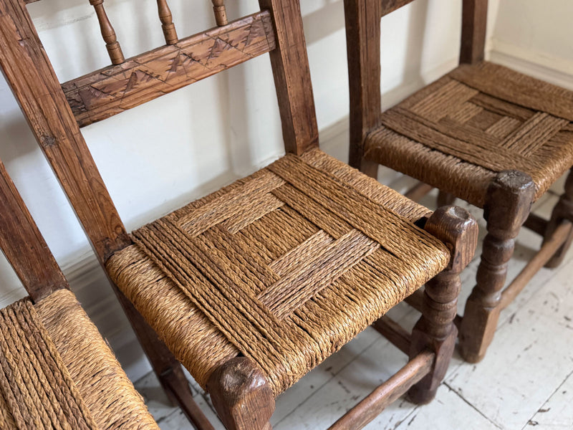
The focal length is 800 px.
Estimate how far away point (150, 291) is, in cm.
128.5
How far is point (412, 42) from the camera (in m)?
1.856
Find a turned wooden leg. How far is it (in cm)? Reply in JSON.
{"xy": [443, 298], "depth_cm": 140.6}
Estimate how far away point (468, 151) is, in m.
1.514
